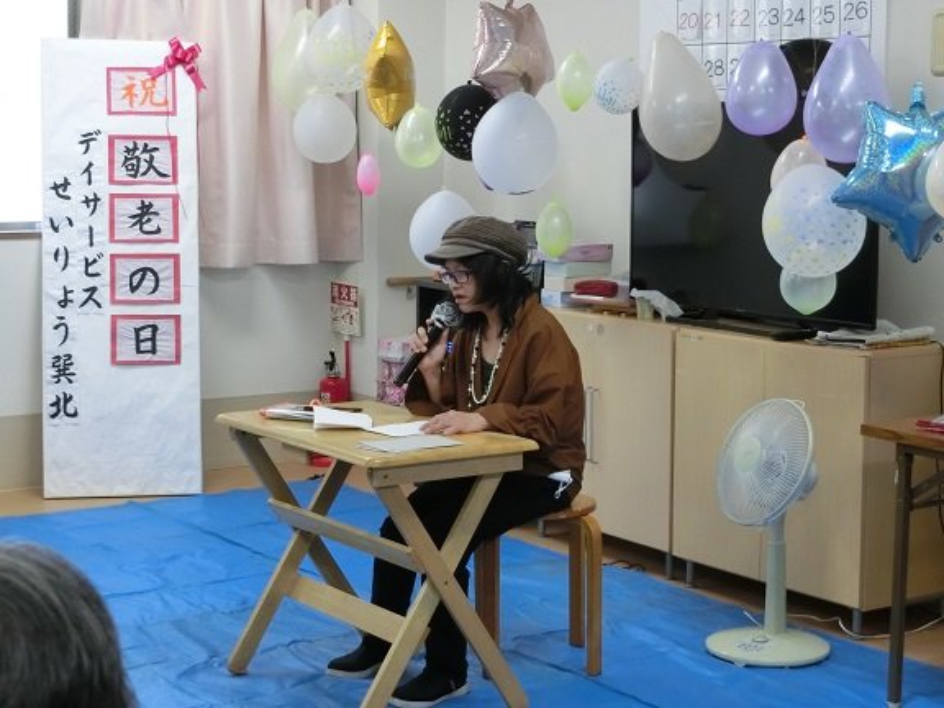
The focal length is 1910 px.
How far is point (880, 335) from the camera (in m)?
5.593
